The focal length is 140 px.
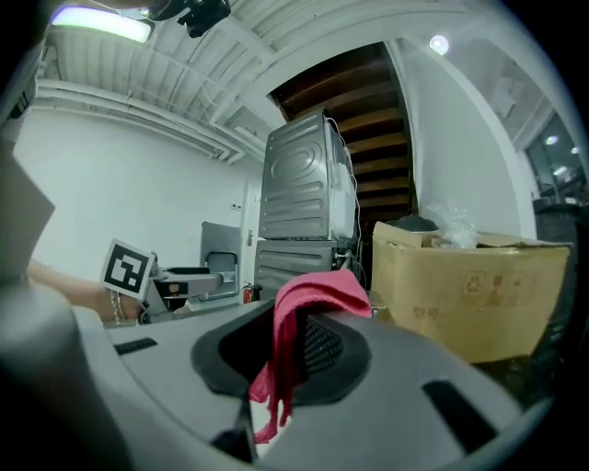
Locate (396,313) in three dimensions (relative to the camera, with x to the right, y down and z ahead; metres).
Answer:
(0.230, 0.163, 0.225)

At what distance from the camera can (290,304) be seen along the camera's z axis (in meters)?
0.09

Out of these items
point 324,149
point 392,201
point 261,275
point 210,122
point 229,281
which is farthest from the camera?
point 229,281

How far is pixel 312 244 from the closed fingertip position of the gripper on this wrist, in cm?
56.1

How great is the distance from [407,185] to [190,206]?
2.92m

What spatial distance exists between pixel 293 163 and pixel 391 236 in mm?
672

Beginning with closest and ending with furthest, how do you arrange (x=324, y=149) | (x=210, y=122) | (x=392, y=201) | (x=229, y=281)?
(x=324, y=149) < (x=210, y=122) < (x=392, y=201) < (x=229, y=281)

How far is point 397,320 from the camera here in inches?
8.70

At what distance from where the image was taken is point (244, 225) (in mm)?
2491

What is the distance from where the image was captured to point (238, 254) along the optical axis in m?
2.20

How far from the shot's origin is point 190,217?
5.796ft

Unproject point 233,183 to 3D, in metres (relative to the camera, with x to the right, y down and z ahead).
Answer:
(-0.948, -0.933, 2.325)

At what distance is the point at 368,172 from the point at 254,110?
5.135ft

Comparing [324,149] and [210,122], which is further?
[210,122]

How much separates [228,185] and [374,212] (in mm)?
2457

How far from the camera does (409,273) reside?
21.3 centimetres

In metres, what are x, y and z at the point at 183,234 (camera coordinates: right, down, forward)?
(-1.423, -0.020, 1.681)

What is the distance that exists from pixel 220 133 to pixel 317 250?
6.809ft

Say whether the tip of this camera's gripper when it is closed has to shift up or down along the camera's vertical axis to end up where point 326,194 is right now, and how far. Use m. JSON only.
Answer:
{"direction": "up", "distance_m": 0.249}

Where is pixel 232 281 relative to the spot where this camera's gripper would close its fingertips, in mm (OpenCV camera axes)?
(-839, 678, 1947)

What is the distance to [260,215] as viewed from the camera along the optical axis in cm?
89.0

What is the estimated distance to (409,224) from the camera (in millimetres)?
841

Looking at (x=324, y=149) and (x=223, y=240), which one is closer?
(x=324, y=149)

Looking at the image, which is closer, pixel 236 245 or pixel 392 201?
pixel 392 201

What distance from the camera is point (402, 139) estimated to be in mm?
1033

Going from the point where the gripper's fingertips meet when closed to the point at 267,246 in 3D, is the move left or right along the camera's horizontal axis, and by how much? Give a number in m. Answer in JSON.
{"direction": "left", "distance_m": 0.108}

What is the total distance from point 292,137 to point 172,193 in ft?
5.77
